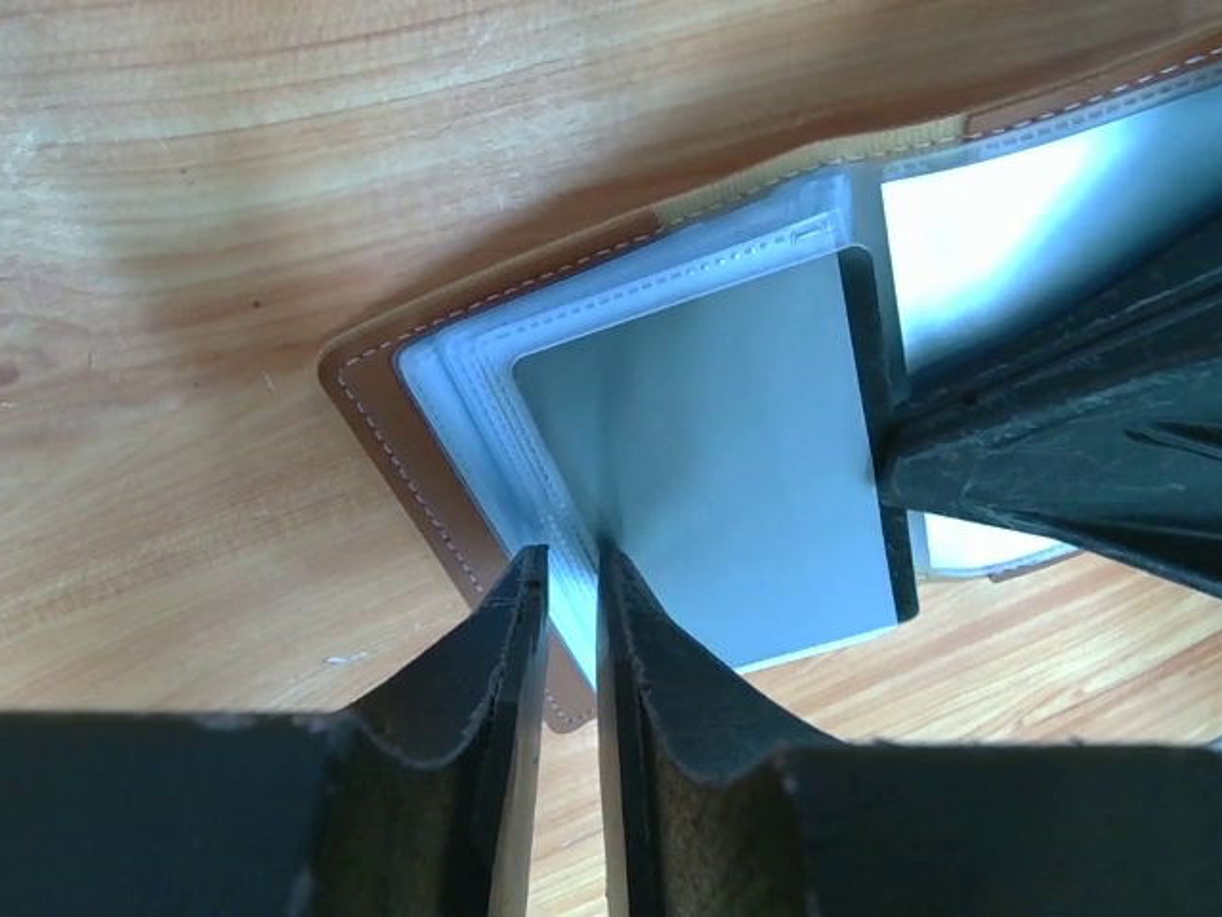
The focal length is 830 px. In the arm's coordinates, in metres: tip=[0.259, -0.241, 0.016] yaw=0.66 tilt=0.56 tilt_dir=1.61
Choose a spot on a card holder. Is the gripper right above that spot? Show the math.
Card holder: at (1003, 201)
Going straight down, the gripper lands at: (545, 530)
Offset right in the image ≈ 0.057 m
Offset up in the image ≈ 0.064 m
Image right, in the arm's axes = (cos(yaw), sin(yaw)) = (cos(0.66), sin(0.66)) = (0.790, 0.613)
Image up, in the arm's axes = (-sin(yaw), cos(yaw)) = (-0.613, 0.790)
Move = offset right · image right + offset up · image up = 0.057 · (0.790, 0.613) + 0.064 · (-0.613, 0.790) = (0.006, 0.086) m
Target = tip + move = (0.259, -0.241) + (0.006, 0.086) = (0.265, -0.155) m
Distance to move = √(0.006² + 0.086²) = 0.086 m
Lined up (within 0.02 m)? 0.086 ≥ 0.02, so no
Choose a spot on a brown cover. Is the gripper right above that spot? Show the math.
Brown cover: at (361, 381)
Going straight down, the gripper lands at: (545, 530)
Offset right in the image ≈ -0.033 m
Offset up in the image ≈ 0.034 m
Image right, in the arm's axes = (cos(yaw), sin(yaw)) = (cos(0.66), sin(0.66)) = (0.790, 0.613)
Image up, in the arm's axes = (-sin(yaw), cos(yaw)) = (-0.613, 0.790)
Move = offset right · image right + offset up · image up = -0.033 · (0.790, 0.613) + 0.034 · (-0.613, 0.790) = (-0.047, 0.007) m
Target = tip + move = (0.259, -0.241) + (-0.047, 0.007) = (0.212, -0.234) m
Distance to move = √((-0.047)² + 0.007²) = 0.048 m
Lined up (within 0.02 m)? 0.048 ≥ 0.02, so no
